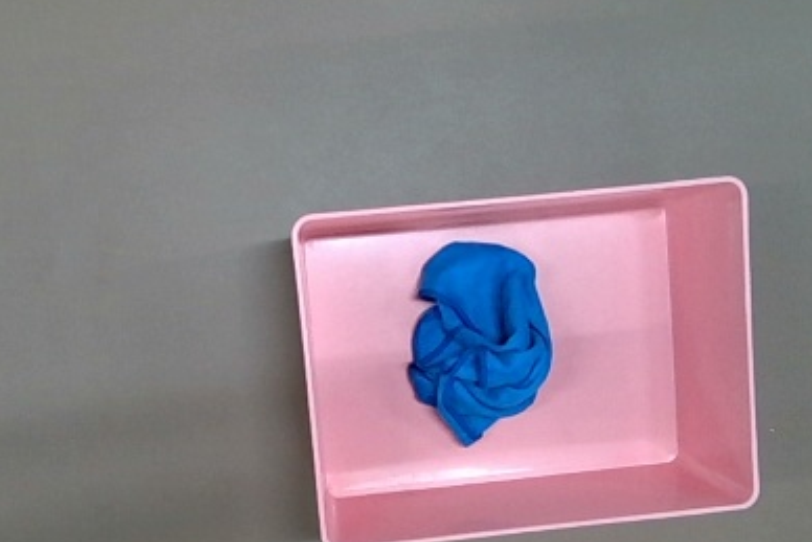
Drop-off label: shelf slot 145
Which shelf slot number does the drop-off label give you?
The label gives shelf slot 145.

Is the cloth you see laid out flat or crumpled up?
The cloth is crumpled up.

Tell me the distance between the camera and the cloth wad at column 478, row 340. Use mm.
626

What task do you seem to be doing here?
Probably picking up or placing a cloth in a bin.

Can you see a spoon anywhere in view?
No, there's no spoon.

